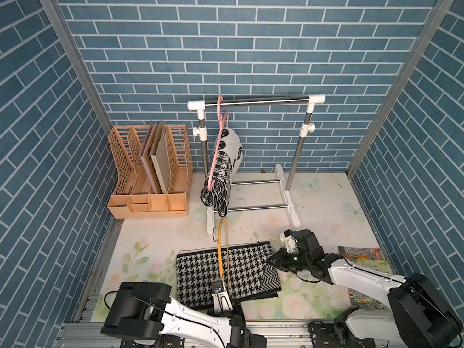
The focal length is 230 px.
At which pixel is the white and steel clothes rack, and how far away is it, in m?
(201, 134), 0.798 m
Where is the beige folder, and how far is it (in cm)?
(161, 161), 89.2 cm
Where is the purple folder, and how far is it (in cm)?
(150, 131), 95.9 cm
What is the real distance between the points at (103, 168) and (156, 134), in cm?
30.1
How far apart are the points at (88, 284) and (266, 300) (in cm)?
68.9
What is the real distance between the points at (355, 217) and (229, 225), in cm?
58.1
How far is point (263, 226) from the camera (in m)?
1.027
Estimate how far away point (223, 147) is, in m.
0.862
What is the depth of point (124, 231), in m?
1.010
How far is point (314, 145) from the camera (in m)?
1.143
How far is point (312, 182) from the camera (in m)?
1.203
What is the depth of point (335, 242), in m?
0.987
